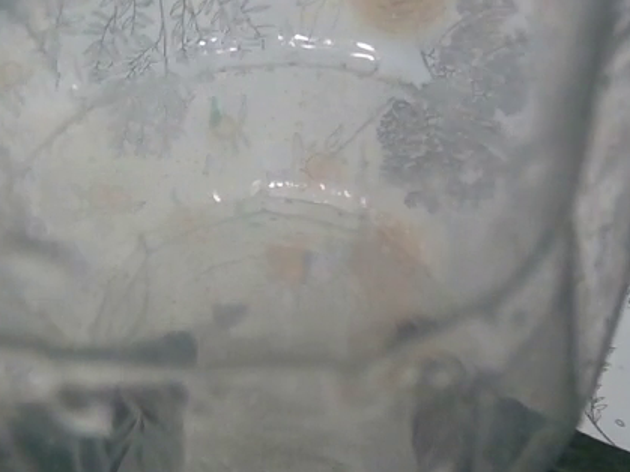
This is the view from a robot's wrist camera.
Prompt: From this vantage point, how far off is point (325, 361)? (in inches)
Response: 9.3 in.

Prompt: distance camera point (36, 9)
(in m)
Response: 0.229 m.

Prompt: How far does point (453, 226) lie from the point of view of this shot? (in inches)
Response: 9.4 in.

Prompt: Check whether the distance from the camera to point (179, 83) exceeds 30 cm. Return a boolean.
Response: False

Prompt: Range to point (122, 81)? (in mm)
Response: 232 mm.

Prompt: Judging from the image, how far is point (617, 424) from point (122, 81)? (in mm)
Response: 247 mm.

